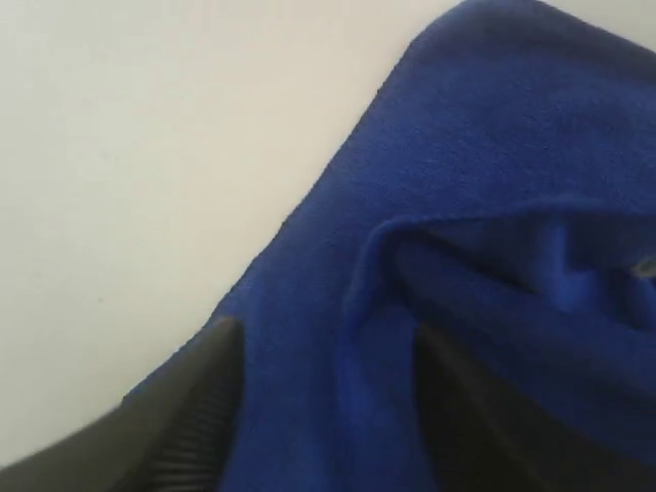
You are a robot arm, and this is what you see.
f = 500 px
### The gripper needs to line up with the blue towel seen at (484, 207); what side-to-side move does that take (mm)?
64 millimeters to the right

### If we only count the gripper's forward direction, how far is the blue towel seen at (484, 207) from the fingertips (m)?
approx. 0.087 meters

